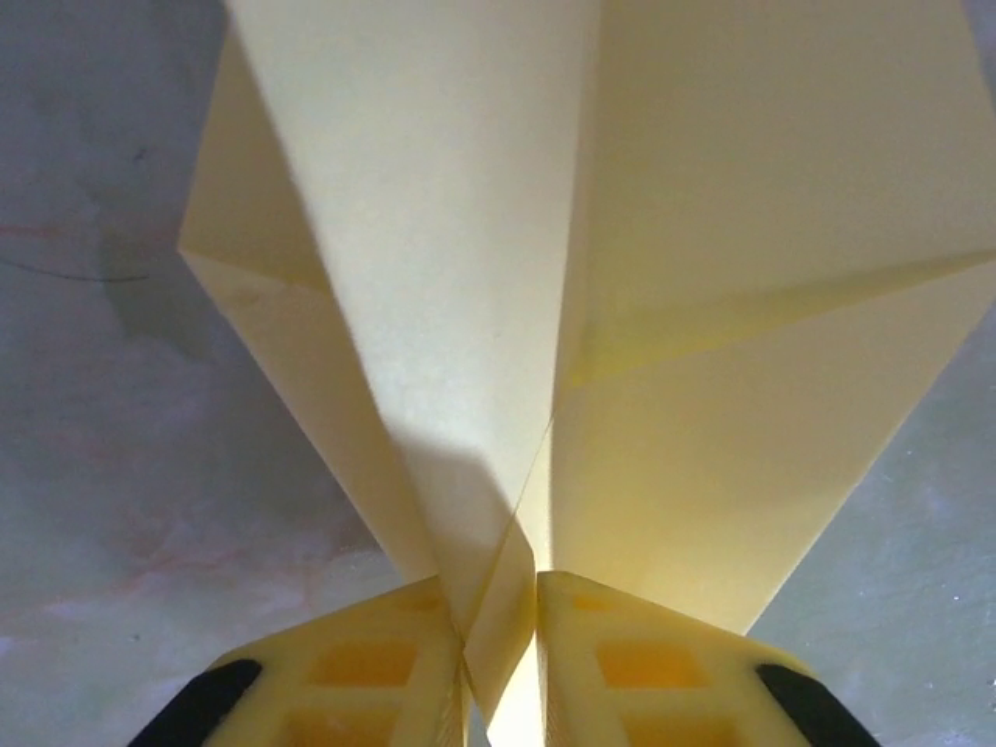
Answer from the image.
Measured in the wrist cam image, the paper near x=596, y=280's vertical distance from the end effector's aim line is 40 mm up.
The arm's lateral step to align the jaws with the paper is 13 mm right.
The distance from the camera to the paper comes out to 92 mm.
